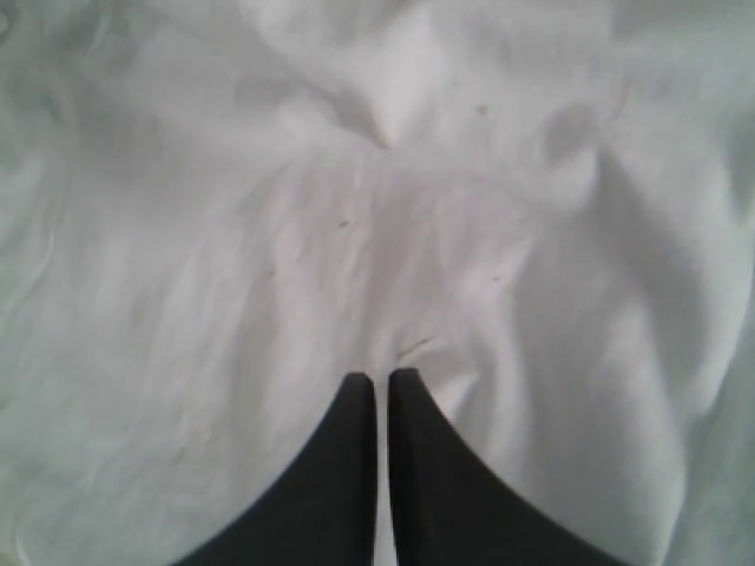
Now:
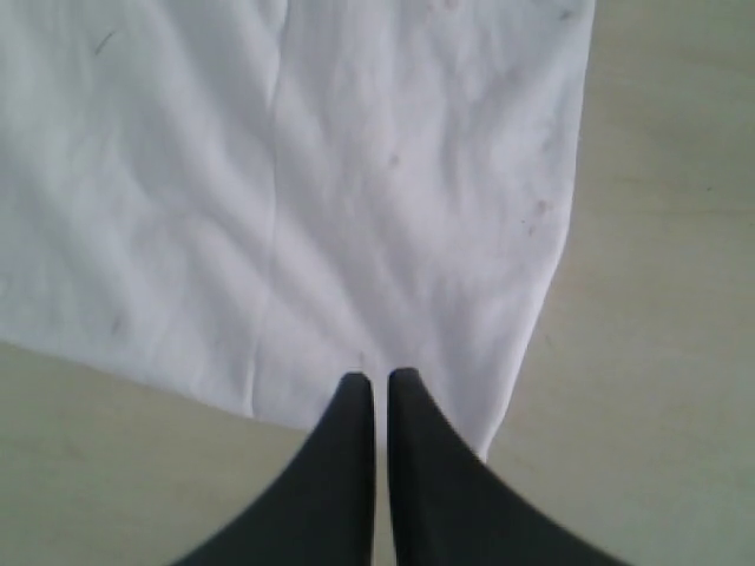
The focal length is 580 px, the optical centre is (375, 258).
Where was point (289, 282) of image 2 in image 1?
out of view
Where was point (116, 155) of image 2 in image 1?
out of view
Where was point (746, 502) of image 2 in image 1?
out of view
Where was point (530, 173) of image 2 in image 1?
out of view
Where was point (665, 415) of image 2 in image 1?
out of view
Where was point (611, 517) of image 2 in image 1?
out of view
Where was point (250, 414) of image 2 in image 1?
out of view
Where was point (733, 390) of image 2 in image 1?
out of view
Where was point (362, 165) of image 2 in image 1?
out of view
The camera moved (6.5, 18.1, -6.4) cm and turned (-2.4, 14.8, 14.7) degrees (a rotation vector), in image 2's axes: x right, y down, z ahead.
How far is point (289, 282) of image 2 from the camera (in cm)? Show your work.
Match in image 1: out of view, so can't triangulate
Depth by eye ≈ 23.1 cm
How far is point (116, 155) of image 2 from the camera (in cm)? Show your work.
Match in image 1: out of view, so can't triangulate
Depth by eye ≈ 24.5 cm
